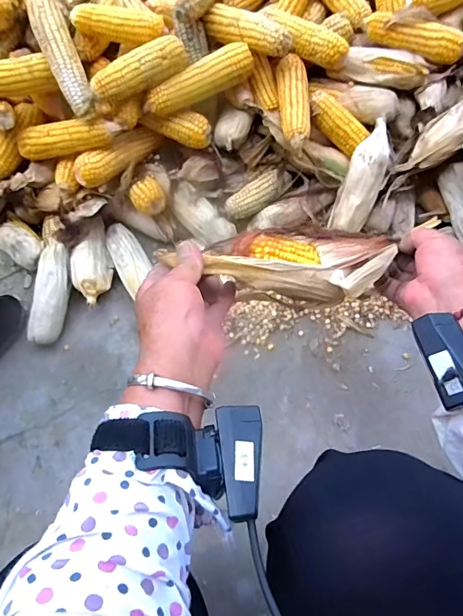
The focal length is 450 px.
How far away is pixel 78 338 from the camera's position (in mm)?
776

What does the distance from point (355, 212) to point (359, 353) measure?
240 millimetres

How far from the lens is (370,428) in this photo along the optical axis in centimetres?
71.5

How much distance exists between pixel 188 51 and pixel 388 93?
1.110 ft

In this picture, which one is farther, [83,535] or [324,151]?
[324,151]

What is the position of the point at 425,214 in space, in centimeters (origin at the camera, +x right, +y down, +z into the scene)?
(34.7, -16.6, 80.5)

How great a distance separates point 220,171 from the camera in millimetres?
796

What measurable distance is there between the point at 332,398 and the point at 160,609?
561mm

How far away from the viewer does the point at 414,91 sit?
769mm

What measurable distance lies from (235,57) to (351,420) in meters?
0.603

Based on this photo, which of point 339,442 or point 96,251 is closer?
point 339,442

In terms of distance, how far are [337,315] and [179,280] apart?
522mm

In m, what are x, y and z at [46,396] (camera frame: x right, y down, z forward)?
(-0.308, 0.148, 0.737)

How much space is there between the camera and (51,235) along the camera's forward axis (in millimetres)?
800

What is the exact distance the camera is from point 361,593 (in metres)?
0.240

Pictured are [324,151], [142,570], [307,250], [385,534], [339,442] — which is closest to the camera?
[142,570]

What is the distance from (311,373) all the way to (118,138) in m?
0.523

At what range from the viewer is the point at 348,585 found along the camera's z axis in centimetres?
24.3

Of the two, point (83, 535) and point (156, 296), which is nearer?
point (83, 535)

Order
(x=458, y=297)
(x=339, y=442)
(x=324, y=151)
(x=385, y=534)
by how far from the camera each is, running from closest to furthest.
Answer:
(x=385, y=534) → (x=458, y=297) → (x=339, y=442) → (x=324, y=151)

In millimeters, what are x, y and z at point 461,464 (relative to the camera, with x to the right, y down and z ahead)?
(185, 127, 350)

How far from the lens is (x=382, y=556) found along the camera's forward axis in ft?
0.798

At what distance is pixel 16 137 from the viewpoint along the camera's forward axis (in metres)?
0.768
